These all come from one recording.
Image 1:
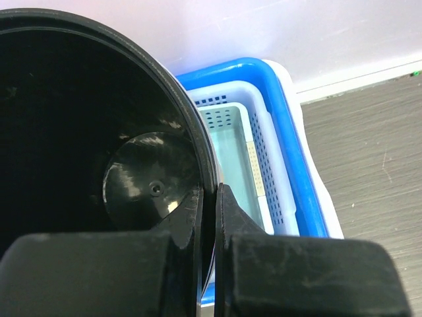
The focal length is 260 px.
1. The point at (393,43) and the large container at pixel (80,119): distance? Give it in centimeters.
around 50.5 cm
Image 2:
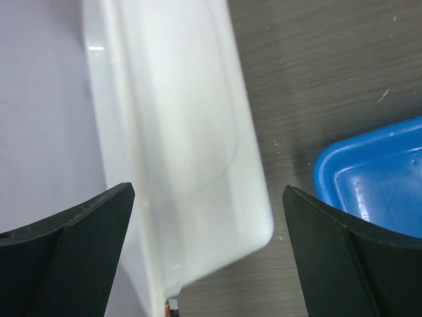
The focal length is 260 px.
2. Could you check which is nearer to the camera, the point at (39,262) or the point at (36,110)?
the point at (39,262)
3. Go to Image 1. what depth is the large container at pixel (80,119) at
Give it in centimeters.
around 21.2 cm
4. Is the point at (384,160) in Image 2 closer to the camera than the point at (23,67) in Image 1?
no
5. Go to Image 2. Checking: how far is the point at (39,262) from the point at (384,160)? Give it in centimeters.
around 47.0 cm
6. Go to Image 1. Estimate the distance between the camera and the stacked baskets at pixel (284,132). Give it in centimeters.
around 34.2 cm
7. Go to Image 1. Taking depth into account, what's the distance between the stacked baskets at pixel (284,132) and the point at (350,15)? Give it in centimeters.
around 18.9 cm
